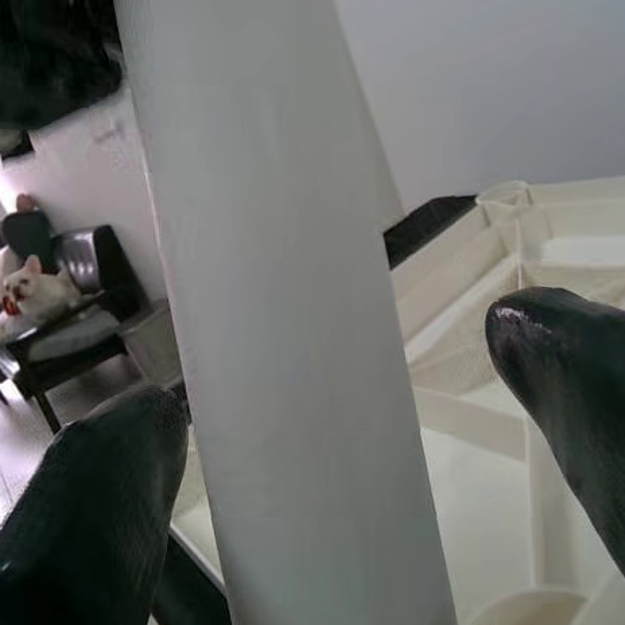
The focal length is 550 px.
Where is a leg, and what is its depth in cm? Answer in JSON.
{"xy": [283, 337], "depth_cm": 8.3}
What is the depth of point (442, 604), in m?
0.089
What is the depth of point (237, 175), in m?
0.084
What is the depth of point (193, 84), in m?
0.087
